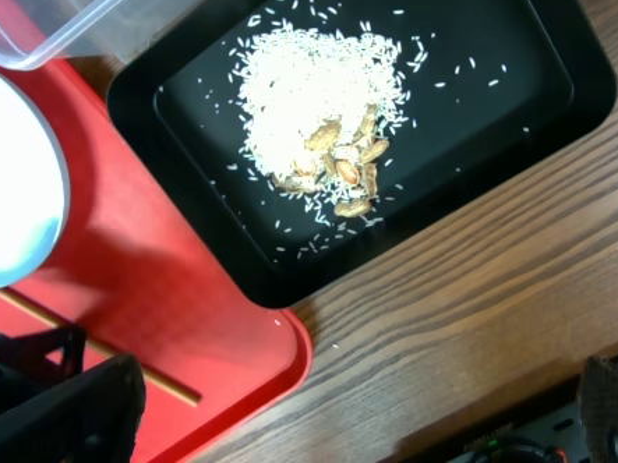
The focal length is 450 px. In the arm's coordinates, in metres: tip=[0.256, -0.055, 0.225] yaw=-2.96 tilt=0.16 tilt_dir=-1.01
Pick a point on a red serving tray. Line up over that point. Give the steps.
Red serving tray: at (133, 281)
Going straight down, the gripper lands at: (381, 169)
Gap right in the picture ≈ -0.199 m
Gap up in the picture ≈ -0.096 m
Picture right, in the arm's axes = (cos(yaw), sin(yaw)) = (cos(-2.96), sin(-2.96)) = (-0.984, -0.181)
Picture up, in the arm's axes = (-sin(yaw), cos(yaw)) = (0.181, -0.984)
Move = gap right * picture right + gap up * picture up = -0.199 * (-0.984, -0.181) + (-0.096) * (0.181, -0.984) = (0.178, 0.130) m
New position = tip + move = (0.256, -0.055) + (0.178, 0.130) = (0.434, 0.075) m
Distance to move = sqrt(0.178^2 + 0.130^2) = 0.220 m
Lined up to begin with (within 0.02 m)? 0.220 >= 0.02, so no
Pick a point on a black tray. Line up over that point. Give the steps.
Black tray: at (498, 9)
Going straight down, the gripper lands at: (381, 169)
Gap right in the picture ≈ 0.072 m
Gap up in the picture ≈ 0.104 m
Picture right, in the arm's axes = (cos(yaw), sin(yaw)) = (cos(-2.96), sin(-2.96)) = (-0.984, -0.181)
Picture up, in the arm's axes = (-sin(yaw), cos(yaw)) = (0.181, -0.984)
Move = gap right * picture right + gap up * picture up = 0.072 * (-0.984, -0.181) + 0.104 * (0.181, -0.984) = (-0.052, -0.115) m
New position = tip + move = (0.256, -0.055) + (-0.052, -0.115) = (0.204, -0.170) m
Distance to move = sqrt((-0.052)^2 + (-0.115)^2) = 0.126 m
Lined up to begin with (within 0.02 m)? 0.126 >= 0.02, so no
